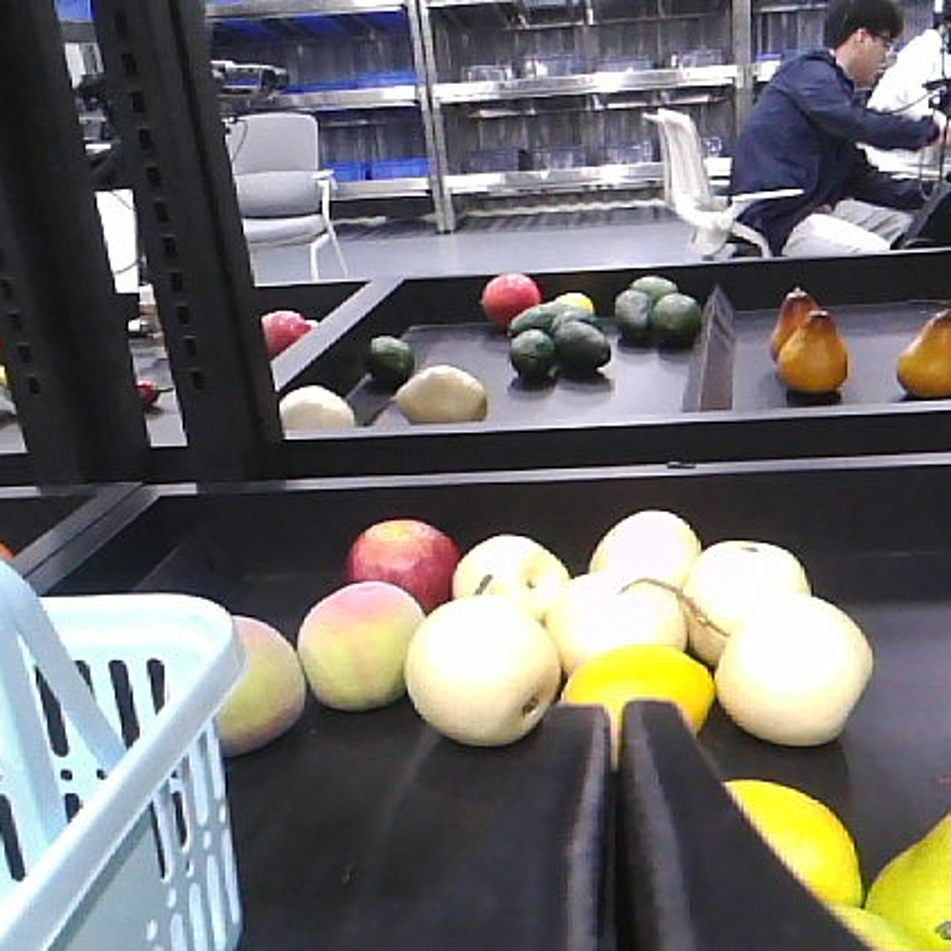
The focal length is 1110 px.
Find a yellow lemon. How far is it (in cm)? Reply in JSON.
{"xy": [638, 679], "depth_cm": 57.9}
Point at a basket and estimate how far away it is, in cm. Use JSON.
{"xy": [48, 834], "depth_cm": 32.5}
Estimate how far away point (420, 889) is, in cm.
52.4
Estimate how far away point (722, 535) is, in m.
0.832
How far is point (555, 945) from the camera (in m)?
0.073
